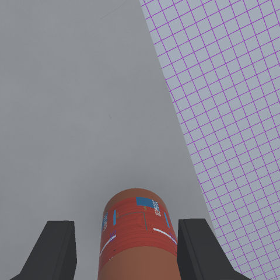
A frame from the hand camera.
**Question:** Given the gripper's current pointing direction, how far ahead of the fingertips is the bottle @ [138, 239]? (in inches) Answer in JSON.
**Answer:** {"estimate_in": 1.4}

